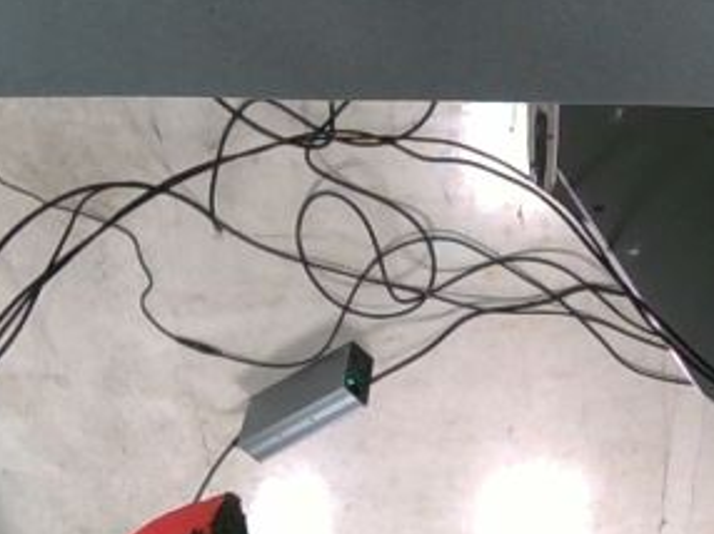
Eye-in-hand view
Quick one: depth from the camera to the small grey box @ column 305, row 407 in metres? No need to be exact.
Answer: Maybe 1.4 meters.
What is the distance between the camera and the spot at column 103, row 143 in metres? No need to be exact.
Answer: About 1.3 meters.
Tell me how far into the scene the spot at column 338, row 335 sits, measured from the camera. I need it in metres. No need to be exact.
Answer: About 1.5 meters from the camera.
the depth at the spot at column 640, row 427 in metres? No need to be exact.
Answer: Close to 1.5 meters.
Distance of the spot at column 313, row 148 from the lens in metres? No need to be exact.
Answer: The depth is 1.3 meters.
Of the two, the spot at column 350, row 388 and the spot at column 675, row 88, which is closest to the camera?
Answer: The spot at column 675, row 88 sits closer.
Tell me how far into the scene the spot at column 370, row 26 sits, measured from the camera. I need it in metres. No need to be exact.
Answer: About 0.2 meters.
